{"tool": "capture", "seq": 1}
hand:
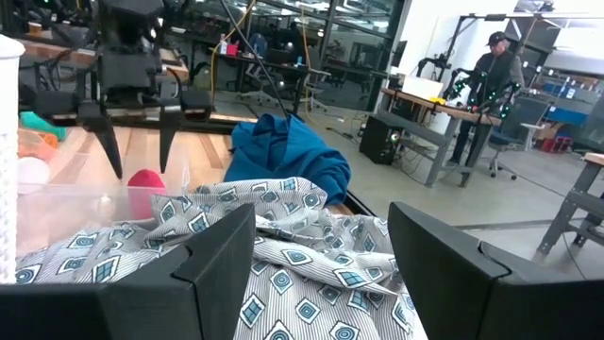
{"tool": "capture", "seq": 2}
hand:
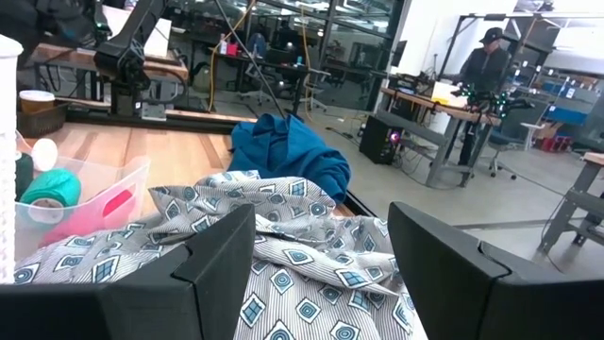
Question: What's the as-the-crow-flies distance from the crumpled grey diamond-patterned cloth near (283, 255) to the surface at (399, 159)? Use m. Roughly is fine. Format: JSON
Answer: {"answer_m": 3.4}

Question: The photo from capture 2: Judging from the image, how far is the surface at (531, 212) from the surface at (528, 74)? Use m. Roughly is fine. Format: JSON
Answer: {"answer_m": 2.3}

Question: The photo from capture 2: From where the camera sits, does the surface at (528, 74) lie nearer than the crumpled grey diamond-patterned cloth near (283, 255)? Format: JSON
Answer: {"answer": false}

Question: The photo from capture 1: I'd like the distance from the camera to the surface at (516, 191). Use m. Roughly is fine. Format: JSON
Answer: {"answer_m": 3.4}

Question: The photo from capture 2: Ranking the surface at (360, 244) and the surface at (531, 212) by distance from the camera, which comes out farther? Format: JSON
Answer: {"answer": "surface at (531, 212)"}

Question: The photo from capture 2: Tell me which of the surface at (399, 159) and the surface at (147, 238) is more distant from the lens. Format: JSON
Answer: {"answer": "surface at (399, 159)"}

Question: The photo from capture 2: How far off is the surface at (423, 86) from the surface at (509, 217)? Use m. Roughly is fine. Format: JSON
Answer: {"answer_m": 1.4}

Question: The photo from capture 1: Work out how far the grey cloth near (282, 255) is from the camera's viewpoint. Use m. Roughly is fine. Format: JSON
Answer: {"answer_m": 0.3}

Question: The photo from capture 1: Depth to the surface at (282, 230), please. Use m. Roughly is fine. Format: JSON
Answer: {"answer_m": 0.3}

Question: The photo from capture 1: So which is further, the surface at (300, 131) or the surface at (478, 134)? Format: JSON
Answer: {"answer": "surface at (478, 134)"}

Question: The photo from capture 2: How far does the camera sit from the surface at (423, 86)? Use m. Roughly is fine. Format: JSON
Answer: {"answer_m": 3.0}

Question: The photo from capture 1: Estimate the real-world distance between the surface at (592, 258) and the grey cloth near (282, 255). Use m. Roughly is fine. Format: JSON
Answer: {"answer_m": 3.1}

